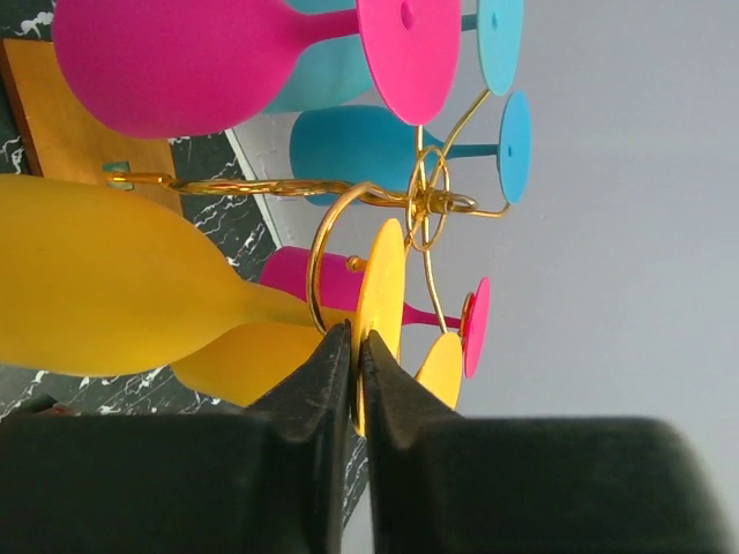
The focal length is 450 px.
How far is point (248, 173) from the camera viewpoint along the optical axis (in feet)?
1.838

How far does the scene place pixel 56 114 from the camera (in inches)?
13.74

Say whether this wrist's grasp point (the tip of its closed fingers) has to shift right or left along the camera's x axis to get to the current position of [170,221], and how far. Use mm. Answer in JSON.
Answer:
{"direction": "left", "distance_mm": 72}

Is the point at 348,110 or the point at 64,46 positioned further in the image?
the point at 348,110

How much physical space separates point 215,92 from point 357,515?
95.9cm

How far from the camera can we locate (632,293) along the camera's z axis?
0.472 metres

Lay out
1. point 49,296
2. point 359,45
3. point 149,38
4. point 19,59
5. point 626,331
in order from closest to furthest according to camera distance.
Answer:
point 49,296 → point 149,38 → point 359,45 → point 19,59 → point 626,331

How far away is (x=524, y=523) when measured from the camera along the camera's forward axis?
0.029 m

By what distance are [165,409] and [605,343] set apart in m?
0.513

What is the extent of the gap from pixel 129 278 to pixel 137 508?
0.140 metres

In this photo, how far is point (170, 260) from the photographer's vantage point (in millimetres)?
161

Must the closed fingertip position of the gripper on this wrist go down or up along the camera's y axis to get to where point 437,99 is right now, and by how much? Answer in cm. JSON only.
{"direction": "up", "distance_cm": 8.9}

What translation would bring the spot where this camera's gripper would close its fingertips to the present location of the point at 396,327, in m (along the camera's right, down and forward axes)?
(0.016, 0.000, 0.029)

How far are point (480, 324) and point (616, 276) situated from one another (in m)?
0.222

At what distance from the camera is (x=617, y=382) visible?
0.565 m

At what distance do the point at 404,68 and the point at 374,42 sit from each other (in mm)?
20

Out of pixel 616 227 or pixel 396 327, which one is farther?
pixel 616 227

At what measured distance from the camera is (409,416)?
0.256 ft

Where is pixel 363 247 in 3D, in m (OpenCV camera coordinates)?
(0.003, -0.043, 0.601)

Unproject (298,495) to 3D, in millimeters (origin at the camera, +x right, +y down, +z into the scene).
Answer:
(-7, 25, 52)

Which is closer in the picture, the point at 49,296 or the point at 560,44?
the point at 49,296

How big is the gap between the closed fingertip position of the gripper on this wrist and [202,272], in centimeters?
6.2

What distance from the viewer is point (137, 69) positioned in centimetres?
18.9

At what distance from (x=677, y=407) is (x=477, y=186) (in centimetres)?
37.4

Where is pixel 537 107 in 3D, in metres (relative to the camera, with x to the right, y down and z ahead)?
(0.153, -0.150, 0.391)

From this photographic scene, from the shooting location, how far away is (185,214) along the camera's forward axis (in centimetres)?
48.8

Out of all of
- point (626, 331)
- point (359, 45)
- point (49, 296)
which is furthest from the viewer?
point (626, 331)
